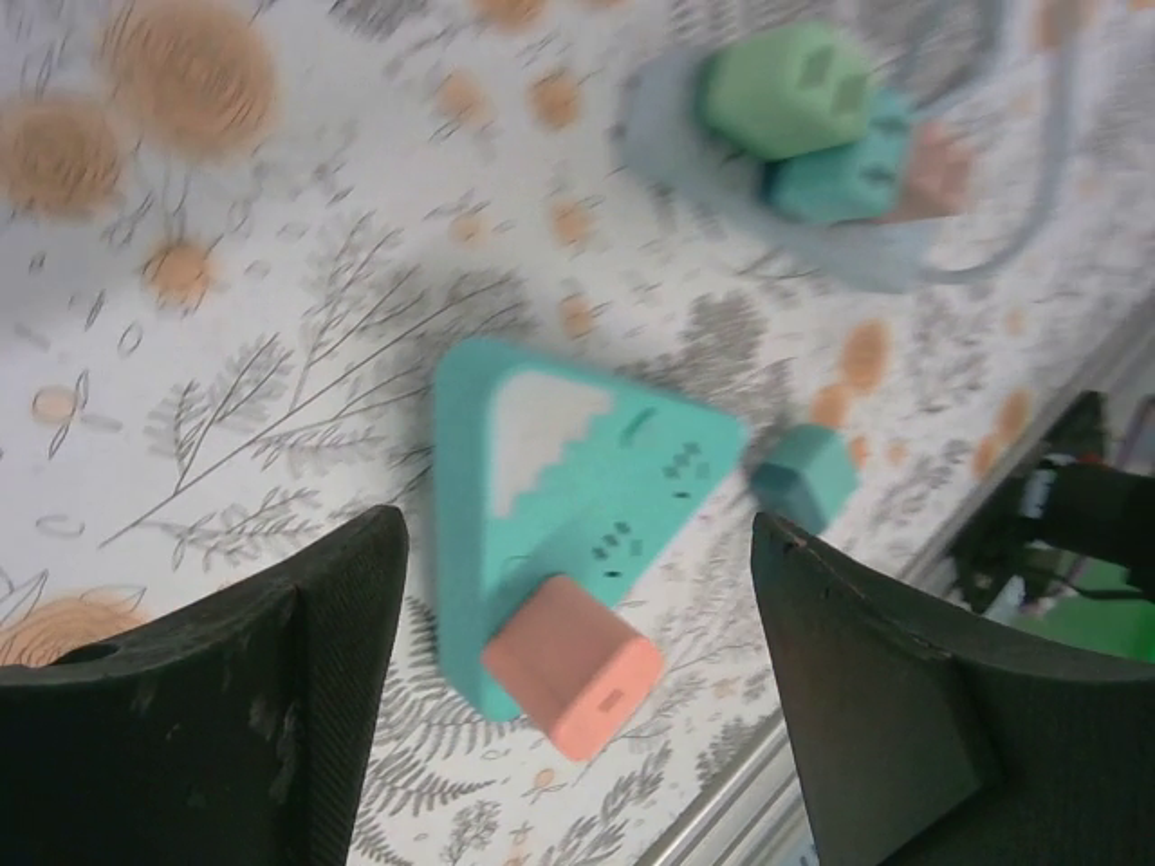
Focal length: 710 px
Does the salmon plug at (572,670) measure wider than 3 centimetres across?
Yes.
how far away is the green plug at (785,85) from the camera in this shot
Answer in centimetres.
About 21.8 centimetres.
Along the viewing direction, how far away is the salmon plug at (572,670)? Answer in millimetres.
About 215 millimetres.
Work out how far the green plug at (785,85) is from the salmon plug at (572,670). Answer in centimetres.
About 19.2 centimetres.
